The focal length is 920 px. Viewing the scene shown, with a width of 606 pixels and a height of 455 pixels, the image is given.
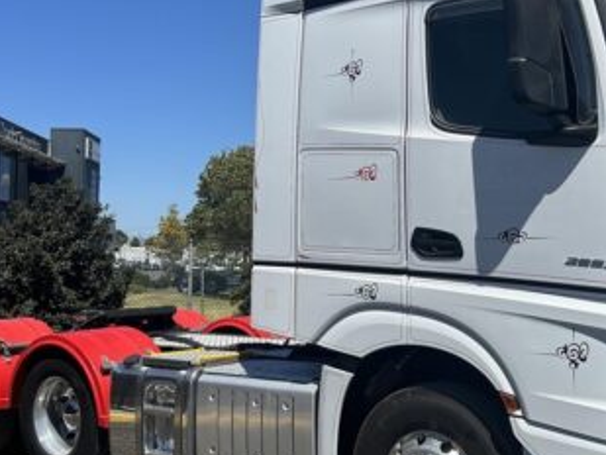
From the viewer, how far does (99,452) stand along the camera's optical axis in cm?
648

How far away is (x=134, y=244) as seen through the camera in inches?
2709

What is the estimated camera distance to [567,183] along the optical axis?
14.3 ft

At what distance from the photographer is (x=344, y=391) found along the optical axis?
199 inches

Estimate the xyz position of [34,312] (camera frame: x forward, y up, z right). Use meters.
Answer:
(11.93, -1.09, -3.44)

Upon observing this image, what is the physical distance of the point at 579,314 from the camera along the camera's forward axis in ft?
14.0

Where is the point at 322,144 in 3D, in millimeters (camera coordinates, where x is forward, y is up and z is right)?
(5232, 476, 112)

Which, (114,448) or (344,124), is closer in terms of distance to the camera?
(344,124)

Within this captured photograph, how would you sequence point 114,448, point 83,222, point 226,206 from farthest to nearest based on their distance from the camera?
point 226,206 → point 83,222 → point 114,448

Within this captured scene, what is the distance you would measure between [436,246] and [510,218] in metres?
0.44

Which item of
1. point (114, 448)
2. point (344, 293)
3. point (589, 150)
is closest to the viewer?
point (589, 150)

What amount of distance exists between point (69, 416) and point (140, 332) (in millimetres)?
779

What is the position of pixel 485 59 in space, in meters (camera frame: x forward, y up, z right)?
(4.65, 0.86, 0.93)

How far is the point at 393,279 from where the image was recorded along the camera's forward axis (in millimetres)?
4893

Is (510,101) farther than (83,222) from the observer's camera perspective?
No

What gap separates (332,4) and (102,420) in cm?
318

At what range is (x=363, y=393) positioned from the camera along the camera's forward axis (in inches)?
201

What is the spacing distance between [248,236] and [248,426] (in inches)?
788

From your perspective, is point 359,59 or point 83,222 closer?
point 359,59

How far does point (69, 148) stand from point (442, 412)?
4254 cm

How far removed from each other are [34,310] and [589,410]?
9.11 metres

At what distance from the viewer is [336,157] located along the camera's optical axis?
5.16 m

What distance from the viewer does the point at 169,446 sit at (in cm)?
590
